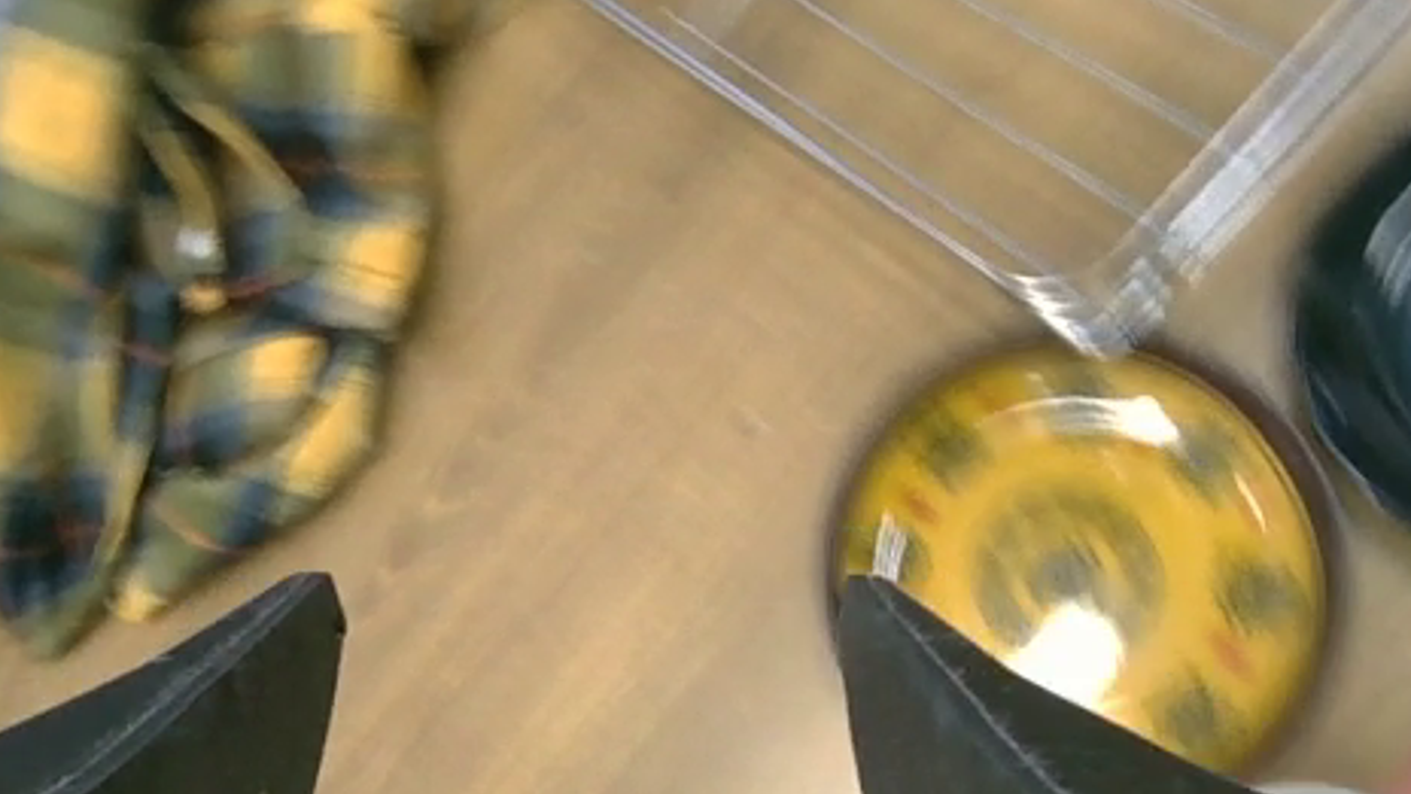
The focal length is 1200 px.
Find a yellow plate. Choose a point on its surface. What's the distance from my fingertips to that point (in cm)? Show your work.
Where the fingertips would meet: at (586, 600), depth ~ 14.9 cm
Yellow plate: at (1099, 518), depth ~ 37.0 cm
Forward = object depth - fingertip depth = 37.0 - 14.9 = 22.1 cm
Right of the fingertips ~ 15.0 cm
Down from the fingertips ~ 0.3 cm
Total distance = sqrt(forward**2 + right**2 + down**2) = sqrt(22.1**2 + 15.0**2 + 0.3**2) = 26.7 cm
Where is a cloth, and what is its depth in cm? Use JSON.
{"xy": [114, 381], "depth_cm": 53.2}
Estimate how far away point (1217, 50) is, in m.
0.39
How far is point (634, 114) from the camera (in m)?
0.49
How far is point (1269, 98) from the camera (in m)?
0.38
